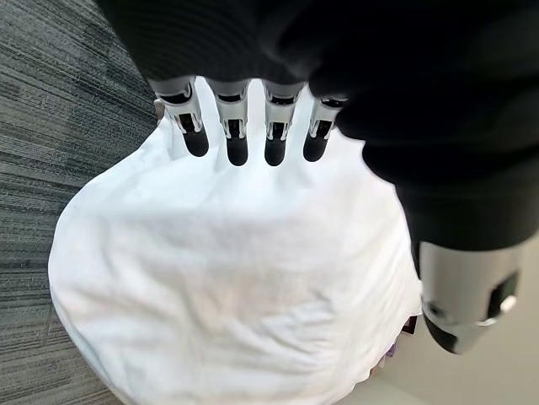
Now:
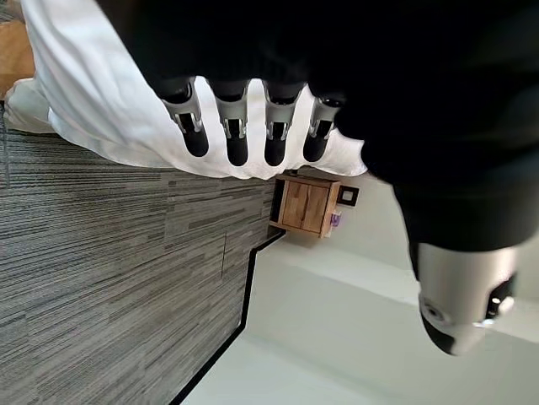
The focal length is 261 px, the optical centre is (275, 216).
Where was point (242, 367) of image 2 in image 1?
out of view
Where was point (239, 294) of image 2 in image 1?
out of view
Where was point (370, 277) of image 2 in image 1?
out of view
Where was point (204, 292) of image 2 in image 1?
out of view
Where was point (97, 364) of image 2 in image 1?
out of view
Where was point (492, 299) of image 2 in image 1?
on the gripper
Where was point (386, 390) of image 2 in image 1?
out of view
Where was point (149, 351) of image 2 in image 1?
out of view
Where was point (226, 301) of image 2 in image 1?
out of view
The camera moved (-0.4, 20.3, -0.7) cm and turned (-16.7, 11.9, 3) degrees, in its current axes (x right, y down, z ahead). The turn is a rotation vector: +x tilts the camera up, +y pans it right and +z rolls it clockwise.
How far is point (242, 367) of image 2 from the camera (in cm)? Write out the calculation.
In image 1: out of view, so can't triangulate
Depth by eye ~ 156.4 cm
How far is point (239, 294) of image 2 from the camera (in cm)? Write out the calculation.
In image 1: out of view, so can't triangulate
Depth by eye ~ 175.8 cm
